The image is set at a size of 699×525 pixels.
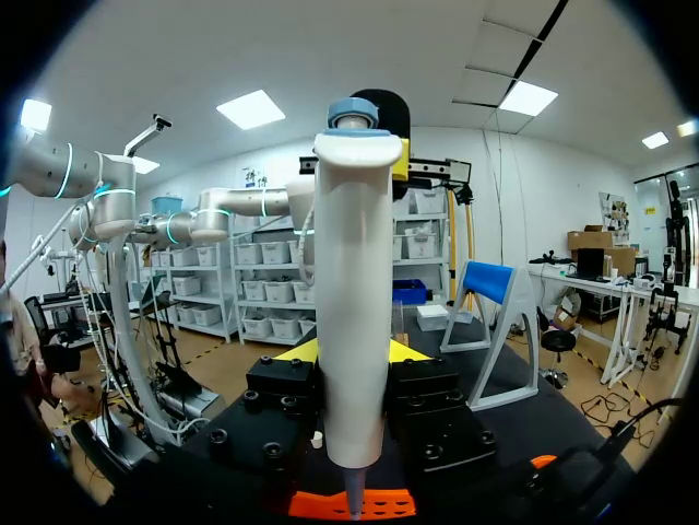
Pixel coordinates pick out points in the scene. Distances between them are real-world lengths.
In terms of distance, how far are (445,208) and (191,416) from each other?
2.524 meters

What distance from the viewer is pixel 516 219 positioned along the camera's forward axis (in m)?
2.423

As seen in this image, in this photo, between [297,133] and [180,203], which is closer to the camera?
[297,133]

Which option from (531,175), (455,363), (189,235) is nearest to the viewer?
(455,363)

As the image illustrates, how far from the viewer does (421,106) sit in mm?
2122

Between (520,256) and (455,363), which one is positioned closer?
(455,363)

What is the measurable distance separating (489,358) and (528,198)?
310.5cm

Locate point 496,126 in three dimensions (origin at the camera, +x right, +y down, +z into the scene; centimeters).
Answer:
(190.5, -172.0, 229.2)

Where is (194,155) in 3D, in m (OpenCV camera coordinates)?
(-2.487, -1.551, 2.730)

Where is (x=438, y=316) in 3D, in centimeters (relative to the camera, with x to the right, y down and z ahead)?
(31.1, 22.6, 78.7)

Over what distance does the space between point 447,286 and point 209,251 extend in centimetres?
285.6

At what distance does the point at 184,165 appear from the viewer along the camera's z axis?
2942 millimetres

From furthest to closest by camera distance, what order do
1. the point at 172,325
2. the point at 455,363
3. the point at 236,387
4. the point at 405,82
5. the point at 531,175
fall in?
the point at 172,325, the point at 531,175, the point at 405,82, the point at 236,387, the point at 455,363

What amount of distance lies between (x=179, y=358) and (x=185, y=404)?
152.7cm

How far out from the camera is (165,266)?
8.808 feet

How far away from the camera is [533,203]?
2.373 meters

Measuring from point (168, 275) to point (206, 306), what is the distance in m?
0.790

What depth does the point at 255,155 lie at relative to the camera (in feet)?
9.613

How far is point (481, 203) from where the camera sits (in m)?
2.478

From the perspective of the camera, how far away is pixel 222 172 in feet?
9.921

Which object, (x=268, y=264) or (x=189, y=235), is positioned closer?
(x=189, y=235)

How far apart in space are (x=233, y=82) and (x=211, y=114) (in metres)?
0.628

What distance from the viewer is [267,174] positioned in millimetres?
2895
